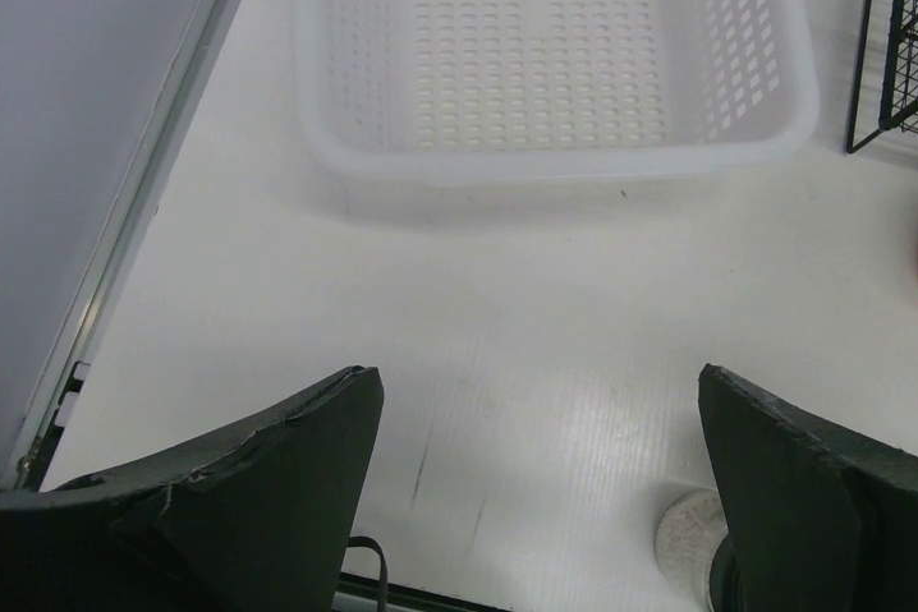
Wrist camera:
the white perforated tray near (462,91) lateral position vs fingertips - 5.6 cm to the left
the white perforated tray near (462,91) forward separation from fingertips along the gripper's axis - 27.6 cm
